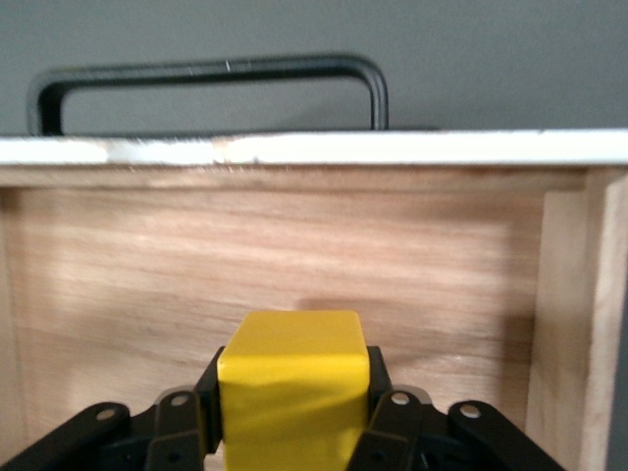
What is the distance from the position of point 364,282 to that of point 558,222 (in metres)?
0.088

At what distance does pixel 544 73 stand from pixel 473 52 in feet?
0.162

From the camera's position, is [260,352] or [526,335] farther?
[526,335]

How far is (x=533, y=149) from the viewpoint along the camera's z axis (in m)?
0.106

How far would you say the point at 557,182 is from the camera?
142 mm

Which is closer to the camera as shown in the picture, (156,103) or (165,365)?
(165,365)

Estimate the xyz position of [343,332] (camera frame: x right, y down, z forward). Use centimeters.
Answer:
(1.0, 3.6, 14.2)

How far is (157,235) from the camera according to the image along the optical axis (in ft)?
0.656

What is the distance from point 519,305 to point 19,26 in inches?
16.53

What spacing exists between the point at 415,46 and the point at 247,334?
0.761ft

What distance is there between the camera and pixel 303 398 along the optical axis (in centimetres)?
12.2

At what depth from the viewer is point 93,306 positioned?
21.3 cm

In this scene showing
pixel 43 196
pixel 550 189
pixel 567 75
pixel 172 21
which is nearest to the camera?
pixel 550 189

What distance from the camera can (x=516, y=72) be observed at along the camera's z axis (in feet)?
0.851

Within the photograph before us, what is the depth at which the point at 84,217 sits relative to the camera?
206 mm

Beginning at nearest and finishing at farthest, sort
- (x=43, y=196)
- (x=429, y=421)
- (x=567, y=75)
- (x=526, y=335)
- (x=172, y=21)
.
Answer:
(x=429, y=421)
(x=526, y=335)
(x=43, y=196)
(x=567, y=75)
(x=172, y=21)

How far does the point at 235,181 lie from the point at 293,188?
0.090 feet

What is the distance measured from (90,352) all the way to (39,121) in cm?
13.0

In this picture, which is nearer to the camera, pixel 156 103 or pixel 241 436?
pixel 241 436

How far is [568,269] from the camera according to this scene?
150mm

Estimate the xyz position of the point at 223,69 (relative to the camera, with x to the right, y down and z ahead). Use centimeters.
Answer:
(-3.8, -6.9, 15.5)

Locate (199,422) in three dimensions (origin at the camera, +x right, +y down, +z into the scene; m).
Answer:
(-0.033, 0.052, 0.106)

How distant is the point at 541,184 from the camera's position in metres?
0.145
